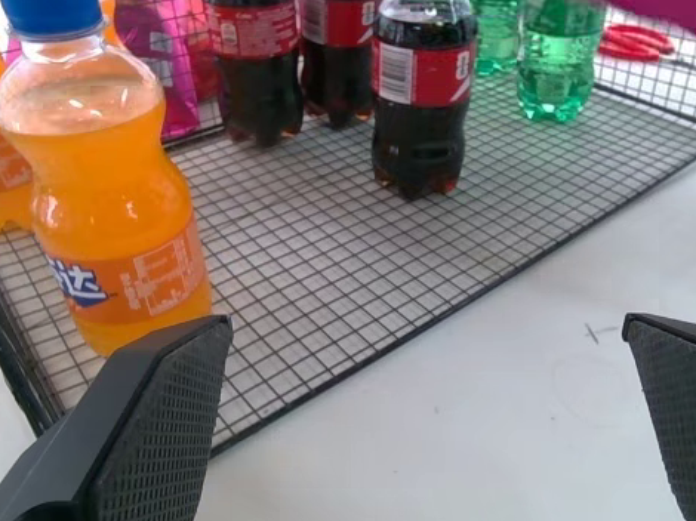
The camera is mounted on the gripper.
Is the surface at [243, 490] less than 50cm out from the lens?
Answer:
yes
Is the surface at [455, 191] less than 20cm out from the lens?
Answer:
no
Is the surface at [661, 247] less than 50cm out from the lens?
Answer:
yes
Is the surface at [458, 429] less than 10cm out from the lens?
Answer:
no
